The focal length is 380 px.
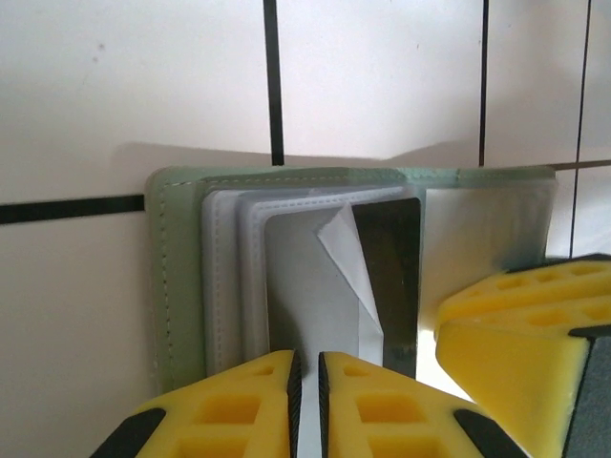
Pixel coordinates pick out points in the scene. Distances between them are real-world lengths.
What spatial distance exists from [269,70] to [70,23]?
4.4cm

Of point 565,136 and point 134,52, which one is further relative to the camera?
point 565,136

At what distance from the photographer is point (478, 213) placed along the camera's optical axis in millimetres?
133

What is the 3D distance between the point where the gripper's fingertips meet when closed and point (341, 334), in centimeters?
1.4

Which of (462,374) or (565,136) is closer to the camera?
(462,374)

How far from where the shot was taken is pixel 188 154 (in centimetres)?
8.8

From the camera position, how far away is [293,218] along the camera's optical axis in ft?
0.30

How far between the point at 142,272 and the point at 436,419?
0.07 m

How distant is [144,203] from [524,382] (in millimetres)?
103

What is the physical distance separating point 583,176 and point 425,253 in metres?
0.17

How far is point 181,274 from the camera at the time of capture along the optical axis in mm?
88

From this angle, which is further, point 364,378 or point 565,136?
point 565,136

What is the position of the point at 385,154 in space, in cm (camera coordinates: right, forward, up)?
(2.7, 12.5, 2.5)

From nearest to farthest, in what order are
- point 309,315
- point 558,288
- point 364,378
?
point 364,378
point 309,315
point 558,288

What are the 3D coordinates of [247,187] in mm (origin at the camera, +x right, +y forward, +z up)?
(-13, 91, 11)

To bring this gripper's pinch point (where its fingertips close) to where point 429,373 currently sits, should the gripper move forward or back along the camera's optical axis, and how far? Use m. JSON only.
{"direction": "forward", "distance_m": 0.039}

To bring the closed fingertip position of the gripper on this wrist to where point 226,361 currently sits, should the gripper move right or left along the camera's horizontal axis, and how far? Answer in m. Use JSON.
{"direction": "left", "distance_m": 0.020}

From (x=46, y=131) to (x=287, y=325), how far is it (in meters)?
0.07

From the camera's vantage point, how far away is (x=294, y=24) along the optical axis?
10.0 cm

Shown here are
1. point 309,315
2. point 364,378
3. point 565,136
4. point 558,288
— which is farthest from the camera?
point 565,136

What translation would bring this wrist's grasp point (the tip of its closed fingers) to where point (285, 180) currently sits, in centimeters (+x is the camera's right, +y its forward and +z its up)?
(-0.6, 0.5, 4.7)

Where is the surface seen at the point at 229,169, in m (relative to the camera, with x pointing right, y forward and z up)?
(-0.018, 0.093, 0.015)

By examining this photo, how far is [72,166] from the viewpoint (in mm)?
75

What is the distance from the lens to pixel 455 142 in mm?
146

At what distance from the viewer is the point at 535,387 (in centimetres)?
9.3

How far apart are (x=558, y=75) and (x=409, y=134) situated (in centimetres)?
11.8

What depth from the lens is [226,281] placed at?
0.287 ft
